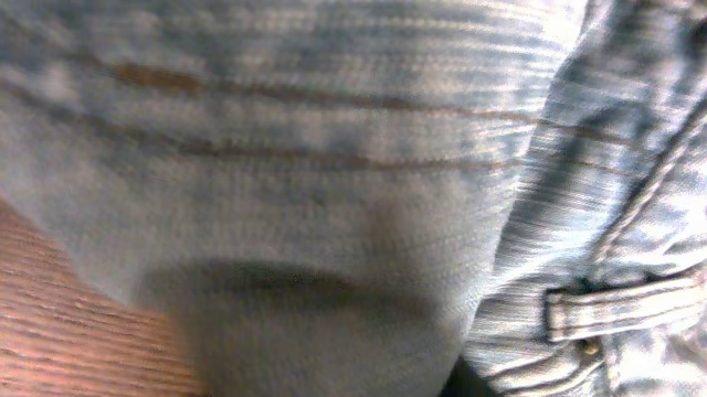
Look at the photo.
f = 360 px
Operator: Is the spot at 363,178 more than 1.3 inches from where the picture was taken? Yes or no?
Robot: yes
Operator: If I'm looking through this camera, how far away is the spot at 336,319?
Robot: 2.7 inches
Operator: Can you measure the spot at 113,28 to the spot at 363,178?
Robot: 2.2 inches
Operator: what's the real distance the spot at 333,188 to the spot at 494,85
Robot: 1.9 inches
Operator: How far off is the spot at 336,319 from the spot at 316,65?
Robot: 2.0 inches
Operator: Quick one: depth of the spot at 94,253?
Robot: 2.9 inches
